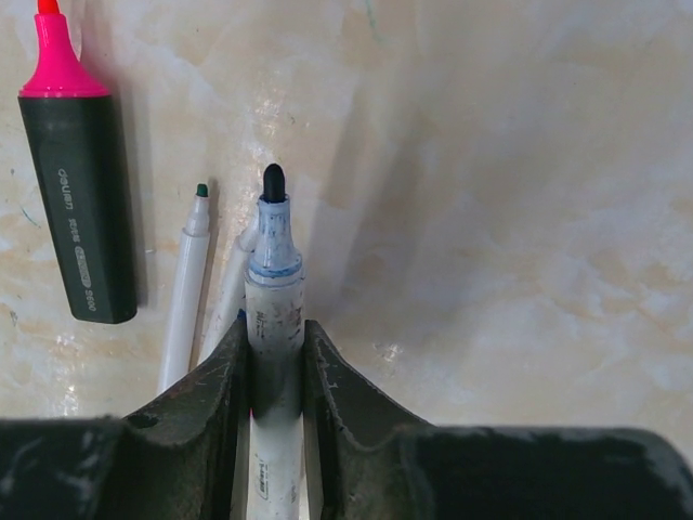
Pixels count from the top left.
How far apart sideways are the gripper tips and the red-tipped black marker @ (64, 98), and in what direction? Answer in a sentence.
The lateral offset of the red-tipped black marker @ (64, 98) from the gripper fingertips is 5.9 cm left.
distance camera the red-tipped black marker @ (64, 98)
Answer in a sentence.
The distance between the lens and the red-tipped black marker @ (64, 98) is 12.9 cm.
